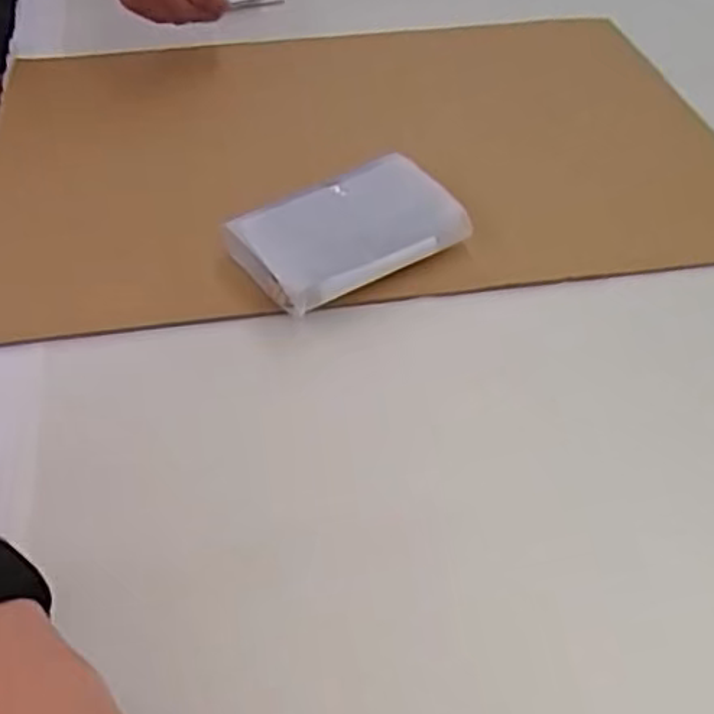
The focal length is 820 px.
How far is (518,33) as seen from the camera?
2.506 ft

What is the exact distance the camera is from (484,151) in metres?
0.765

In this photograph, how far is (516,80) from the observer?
731 mm

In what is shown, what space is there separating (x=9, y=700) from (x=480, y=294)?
1.176 ft

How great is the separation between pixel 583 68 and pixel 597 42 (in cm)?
2.9

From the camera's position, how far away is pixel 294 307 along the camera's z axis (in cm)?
50.3

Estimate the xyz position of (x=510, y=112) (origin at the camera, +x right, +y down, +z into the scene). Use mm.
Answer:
(143, -230, 745)

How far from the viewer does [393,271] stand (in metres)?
0.521

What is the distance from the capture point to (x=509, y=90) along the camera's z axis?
2.412ft

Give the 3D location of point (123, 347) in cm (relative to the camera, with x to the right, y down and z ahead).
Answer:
(-14.1, -0.8, 49.3)

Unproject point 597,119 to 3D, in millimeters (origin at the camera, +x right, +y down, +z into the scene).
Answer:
(219, -220, 732)

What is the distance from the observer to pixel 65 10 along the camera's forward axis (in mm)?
790

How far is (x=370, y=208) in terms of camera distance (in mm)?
521

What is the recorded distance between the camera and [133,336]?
49.8cm
